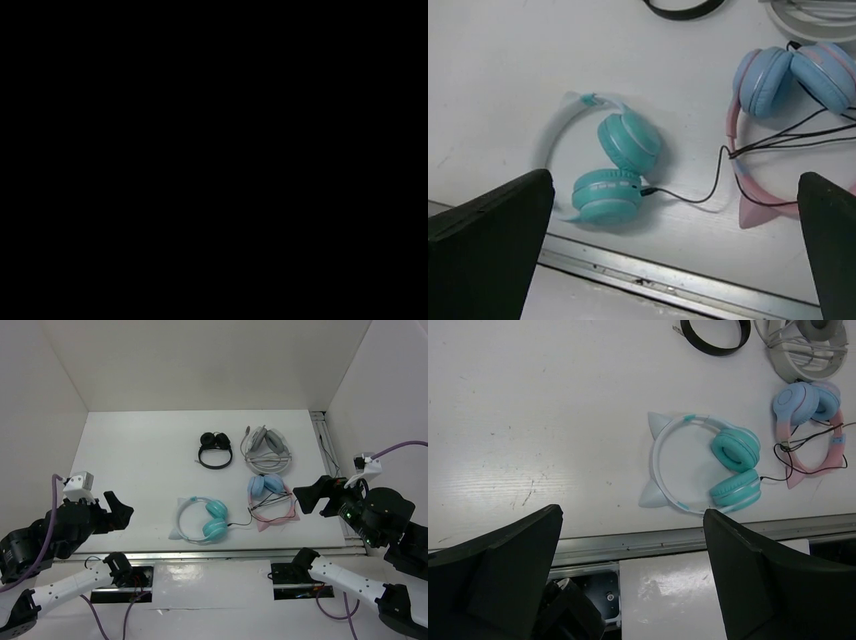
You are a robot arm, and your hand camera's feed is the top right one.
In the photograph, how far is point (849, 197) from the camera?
111 mm

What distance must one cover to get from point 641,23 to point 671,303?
40.6 cm

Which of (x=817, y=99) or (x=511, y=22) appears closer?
(x=817, y=99)

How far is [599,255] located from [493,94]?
34.6 centimetres

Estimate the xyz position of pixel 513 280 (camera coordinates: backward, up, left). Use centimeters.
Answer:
(-12.5, -3.3, 3.5)

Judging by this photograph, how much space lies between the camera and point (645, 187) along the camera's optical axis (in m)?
0.573

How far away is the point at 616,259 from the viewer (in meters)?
0.566

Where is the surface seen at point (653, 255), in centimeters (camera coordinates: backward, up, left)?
(-54.5, -11.8, -1.6)

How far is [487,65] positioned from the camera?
30.30 inches

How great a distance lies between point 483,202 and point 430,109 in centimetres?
76.8

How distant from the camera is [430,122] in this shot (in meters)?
0.788

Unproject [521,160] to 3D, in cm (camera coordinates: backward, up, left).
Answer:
(-67.7, 0.1, 18.2)

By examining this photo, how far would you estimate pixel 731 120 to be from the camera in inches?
19.78

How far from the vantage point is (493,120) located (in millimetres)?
727

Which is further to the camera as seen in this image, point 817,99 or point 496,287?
point 817,99

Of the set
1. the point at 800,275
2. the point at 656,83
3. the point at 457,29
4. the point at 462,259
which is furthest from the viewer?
the point at 457,29

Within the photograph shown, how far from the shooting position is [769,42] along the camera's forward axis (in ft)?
1.814

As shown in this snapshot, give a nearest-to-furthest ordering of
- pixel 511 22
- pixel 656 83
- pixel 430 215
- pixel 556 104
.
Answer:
pixel 656 83 → pixel 556 104 → pixel 430 215 → pixel 511 22

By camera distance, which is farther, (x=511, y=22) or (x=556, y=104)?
(x=511, y=22)

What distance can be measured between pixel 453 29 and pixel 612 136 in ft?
1.643

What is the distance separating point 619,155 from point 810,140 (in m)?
0.229

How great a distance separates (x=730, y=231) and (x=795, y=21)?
0.273m

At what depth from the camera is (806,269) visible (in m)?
0.463
